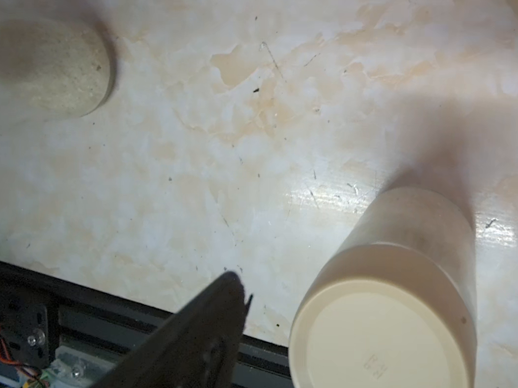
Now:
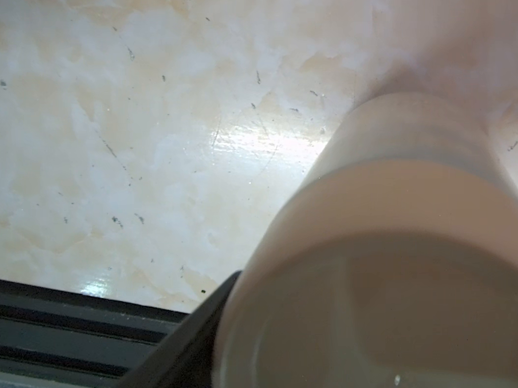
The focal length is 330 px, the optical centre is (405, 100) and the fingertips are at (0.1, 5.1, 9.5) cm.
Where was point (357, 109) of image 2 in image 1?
[377, 197]
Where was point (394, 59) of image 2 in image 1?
[401, 162]
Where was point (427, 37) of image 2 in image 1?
[422, 147]
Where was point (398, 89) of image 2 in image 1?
[403, 183]
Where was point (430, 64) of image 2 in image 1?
[425, 166]
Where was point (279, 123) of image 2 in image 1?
[327, 205]
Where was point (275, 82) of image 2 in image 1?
[325, 178]
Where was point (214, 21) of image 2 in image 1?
[289, 140]
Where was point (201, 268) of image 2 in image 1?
[277, 308]
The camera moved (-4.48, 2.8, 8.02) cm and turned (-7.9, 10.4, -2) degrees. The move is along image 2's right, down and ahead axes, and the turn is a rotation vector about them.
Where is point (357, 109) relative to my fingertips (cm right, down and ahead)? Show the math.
Match in image 1: (377, 197)
Lens distortion: small
Corrected for the turn = (377, 197) rotated by (7.9, -10.4, 2) degrees = (314, 149)
Shift in x = 314 - 357 = -43 px
Pixels from centre = 314 - 405 = -91 px
Depth = (focal length · move right - pixels from centre · move ahead) / shift = (330 · (-4.48) - (-91) · 8.02) / (-43) = (-1478.4 - (-729.82)) / (-43) = -748.58 / (-43) = 17.4 cm
Right of the camera = (x - centre x) · depth / focal length = (357 - 405) · 17.4 / 330 = -2.5 cm
Down from the camera = (y - centre y) · depth / focal length = (109 - 100) · 17.4 / 330 = 0.5 cm
Offset = (right, down, depth) - fingertips = (-2.5, 0.5, 17.4) - (0.1, 5.1, 9.5) = (-2.6, -4.6, 7.9) cm
Would the fingertips close on that exact spot? no
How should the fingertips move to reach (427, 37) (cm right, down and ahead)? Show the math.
Match in image 1: (422, 147)
Lens distortion: small
Corrected for the turn = (422, 147) rotated by (7.9, -10.4, 2) degrees = (361, 101)
Shift in x = 361 - 427 = -66 px
Pixels from centre = 361 - 405 = -44 px
Depth = (focal length · move right - pixels from centre · move ahead) / shift = (330 · (-4.48) - (-44) · 8.02) / (-66) = (-1478.4 - (-352.88)) / (-66) = -1125.52 / (-66) = 17.1 cm
Right of the camera ≈ 1.2 cm
Down from the camera ≈ -3.1 cm
Offset = (right, down, depth) - fingertips = (1.2, -3.1, 17.1) - (0.1, 5.1, 9.5) = (1.1, -8.2, 7.6) cm
Would the fingertips close on that exact spot? no
